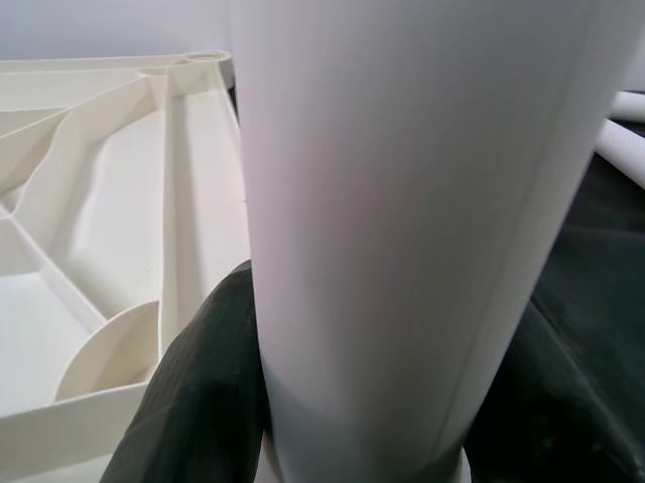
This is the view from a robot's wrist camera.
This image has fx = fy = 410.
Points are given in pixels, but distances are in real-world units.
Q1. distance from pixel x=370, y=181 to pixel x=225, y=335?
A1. about 0.031 m

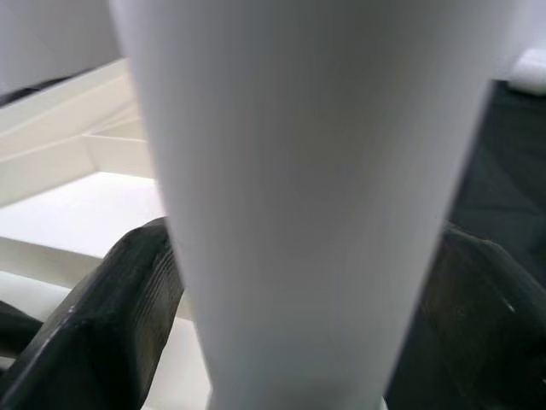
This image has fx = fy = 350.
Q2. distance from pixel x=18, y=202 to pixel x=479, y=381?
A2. about 0.298 m

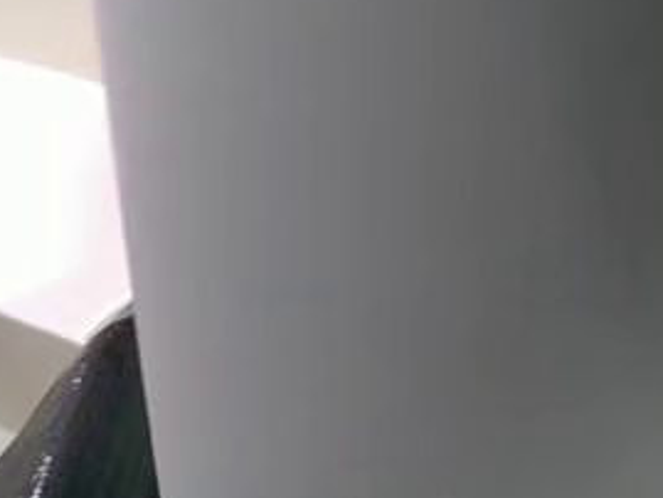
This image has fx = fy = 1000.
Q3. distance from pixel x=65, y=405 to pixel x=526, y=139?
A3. about 0.037 m

